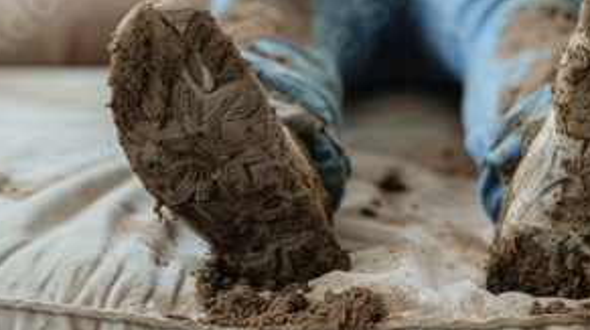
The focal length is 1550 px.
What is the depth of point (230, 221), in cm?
130.4
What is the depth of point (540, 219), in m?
1.292
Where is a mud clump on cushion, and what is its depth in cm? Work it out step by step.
Position in the image: (288, 308)
Endpoints: (199, 298), (386, 316)
Apparent span = sqrt((386 - 199)^2 + (316 - 298)^2) = 188 px
Actual span: about 15.2 cm
Distance = focal length * actual span / apparent span = 1550 * 15.2 / 188 = 125.3 cm
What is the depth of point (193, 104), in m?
1.245
